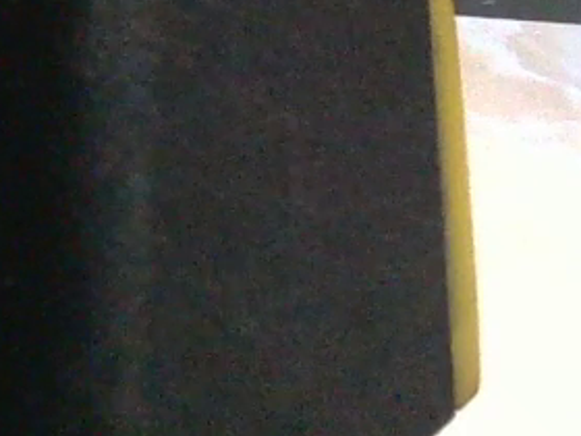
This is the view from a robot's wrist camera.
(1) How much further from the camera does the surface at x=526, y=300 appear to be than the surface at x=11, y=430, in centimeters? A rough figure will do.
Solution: The surface at x=526, y=300 is farther by 13 centimetres.
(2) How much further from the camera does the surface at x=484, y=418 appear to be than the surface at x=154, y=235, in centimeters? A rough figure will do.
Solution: The surface at x=484, y=418 is farther by 13 centimetres.
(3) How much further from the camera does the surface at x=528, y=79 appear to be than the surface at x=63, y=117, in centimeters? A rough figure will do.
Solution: The surface at x=528, y=79 is farther by 14 centimetres.
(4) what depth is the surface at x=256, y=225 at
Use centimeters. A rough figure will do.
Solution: 4 centimetres.
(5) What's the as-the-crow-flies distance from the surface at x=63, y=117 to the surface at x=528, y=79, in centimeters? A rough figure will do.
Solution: About 16 centimetres, straight-line.
